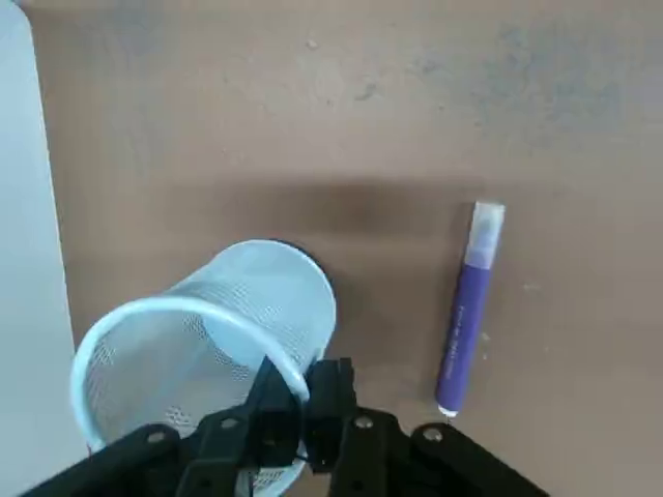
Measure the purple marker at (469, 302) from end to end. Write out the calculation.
True size ≈ 13.2 cm
Endpoints: (445, 416), (491, 203)
Size in the image = √((491 - 445)² + (416 - 203)²) = 218 px
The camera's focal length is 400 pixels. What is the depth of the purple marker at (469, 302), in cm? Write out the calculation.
Depth = focal length · true size / size in the image = 400 · 13.2 / 218 = 24.2 cm
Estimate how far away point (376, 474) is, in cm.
8.3
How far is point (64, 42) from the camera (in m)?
0.204
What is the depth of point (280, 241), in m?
0.229
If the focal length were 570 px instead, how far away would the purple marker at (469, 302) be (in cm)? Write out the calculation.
Depth = focal length · true size / size in the image = 570 · 13.2 / 218 = 34.5 cm
